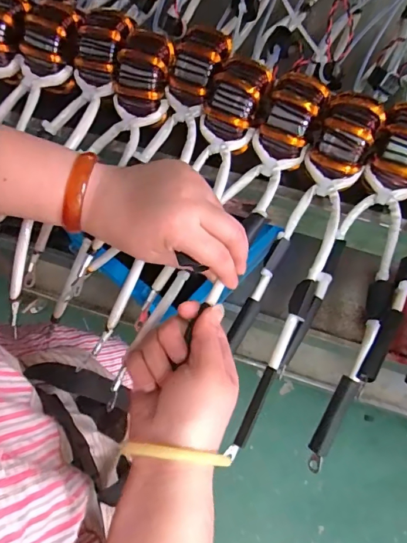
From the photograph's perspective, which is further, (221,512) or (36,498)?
(221,512)

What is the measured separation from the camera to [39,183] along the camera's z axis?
292mm

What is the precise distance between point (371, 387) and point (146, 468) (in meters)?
1.060

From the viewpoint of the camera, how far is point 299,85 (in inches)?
14.34

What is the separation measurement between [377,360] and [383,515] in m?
1.075

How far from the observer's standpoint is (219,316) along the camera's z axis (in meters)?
0.314

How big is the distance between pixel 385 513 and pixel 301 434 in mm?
284

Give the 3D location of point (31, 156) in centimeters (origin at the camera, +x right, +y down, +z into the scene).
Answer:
(-11.8, -7.9, 29.1)

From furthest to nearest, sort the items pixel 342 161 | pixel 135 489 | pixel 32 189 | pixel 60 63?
pixel 60 63 > pixel 342 161 > pixel 32 189 > pixel 135 489

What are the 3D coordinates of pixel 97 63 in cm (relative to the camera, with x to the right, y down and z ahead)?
(-9.8, -19.3, 39.1)

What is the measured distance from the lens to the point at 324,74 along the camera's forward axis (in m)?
0.390

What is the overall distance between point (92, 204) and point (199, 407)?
0.158m

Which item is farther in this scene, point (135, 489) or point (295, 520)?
point (295, 520)

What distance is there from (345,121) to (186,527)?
1.044 ft

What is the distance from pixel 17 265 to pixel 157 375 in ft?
0.543

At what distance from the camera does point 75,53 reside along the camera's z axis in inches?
15.72

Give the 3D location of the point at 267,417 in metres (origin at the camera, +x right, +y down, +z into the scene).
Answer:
(0.182, 0.418, 1.212)

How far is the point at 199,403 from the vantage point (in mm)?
259

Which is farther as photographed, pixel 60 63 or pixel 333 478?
pixel 333 478

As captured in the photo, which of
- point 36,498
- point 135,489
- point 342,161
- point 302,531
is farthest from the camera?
point 302,531

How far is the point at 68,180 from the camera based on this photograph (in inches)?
11.70

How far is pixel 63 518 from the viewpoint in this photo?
0.219m

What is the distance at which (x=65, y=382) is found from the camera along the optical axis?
15.51 inches
